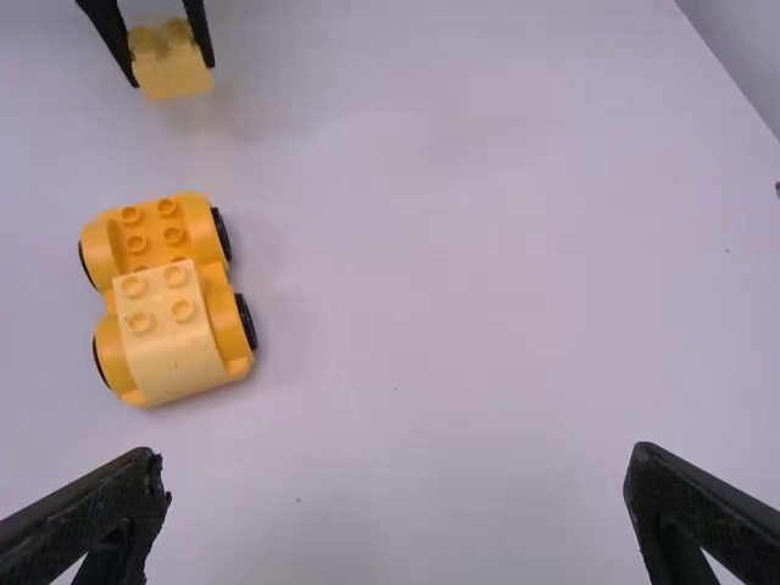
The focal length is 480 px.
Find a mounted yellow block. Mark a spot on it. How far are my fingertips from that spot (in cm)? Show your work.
Where the fingertips would meet: at (394, 473), depth ≈ 9.5 cm
Mounted yellow block: at (168, 67), depth ≈ 22.4 cm
Ahead = object depth − fingertip depth = 22.4 − 9.5 = 12.9 cm
Right of the fingertips ≈ -10.6 cm
Down from the fingertips ≈ -14.4 cm
Distance = √(ahead² + right² + down²) = √(12.9² + (-10.6)² + (-14.4)²) = 22.0 cm
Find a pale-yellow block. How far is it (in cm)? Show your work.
Pixel: (174, 360)
Edge pixels: (147, 269), (185, 394)
Size in the image = √((185 − 147)² + (394 − 269)²) = 131 px
Actual size ≈ 5.2 cm
Distance from the camera = focal length × actual size / size in the image = 480 × 5.2 / 131 = 19.1 cm
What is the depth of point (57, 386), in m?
0.205
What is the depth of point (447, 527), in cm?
20.0
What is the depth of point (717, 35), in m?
0.379
